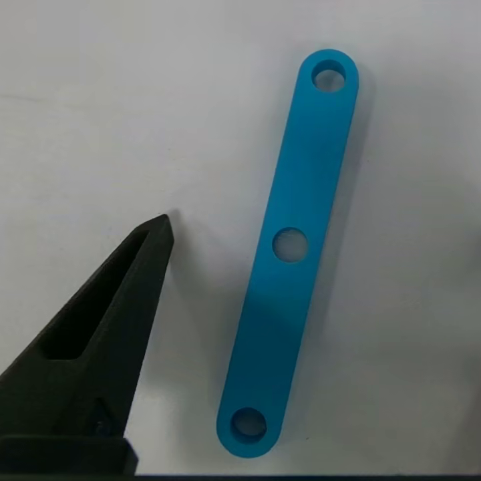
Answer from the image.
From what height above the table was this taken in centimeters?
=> 13.1 cm
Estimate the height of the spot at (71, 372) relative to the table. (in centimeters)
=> 5.4 cm
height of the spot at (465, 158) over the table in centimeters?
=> 0.0 cm
